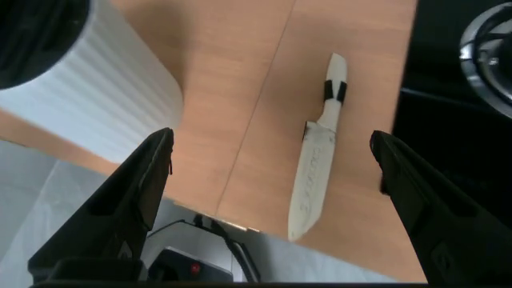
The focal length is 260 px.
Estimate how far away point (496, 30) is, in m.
0.376
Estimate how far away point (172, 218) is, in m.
1.156
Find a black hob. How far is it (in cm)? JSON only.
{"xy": [456, 95], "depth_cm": 36.4}
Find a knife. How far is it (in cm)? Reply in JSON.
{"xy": [316, 173], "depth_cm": 34.1}
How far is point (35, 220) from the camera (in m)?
1.207
